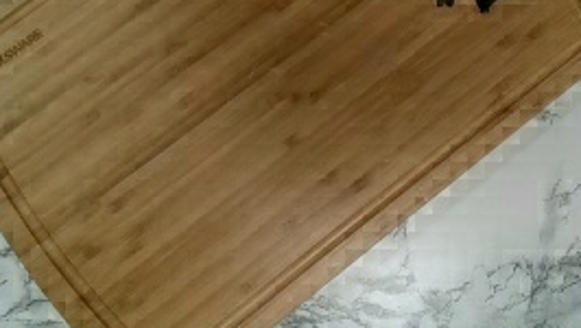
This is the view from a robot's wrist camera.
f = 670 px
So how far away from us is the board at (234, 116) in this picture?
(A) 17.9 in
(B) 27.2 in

A

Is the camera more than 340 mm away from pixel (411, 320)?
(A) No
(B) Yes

B

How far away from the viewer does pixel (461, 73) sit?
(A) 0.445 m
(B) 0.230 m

A

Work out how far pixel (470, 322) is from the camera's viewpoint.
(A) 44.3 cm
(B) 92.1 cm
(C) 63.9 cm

A

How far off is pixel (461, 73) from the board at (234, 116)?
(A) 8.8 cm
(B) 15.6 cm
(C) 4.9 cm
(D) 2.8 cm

B

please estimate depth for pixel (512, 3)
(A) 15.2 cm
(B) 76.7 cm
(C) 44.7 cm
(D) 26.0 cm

C

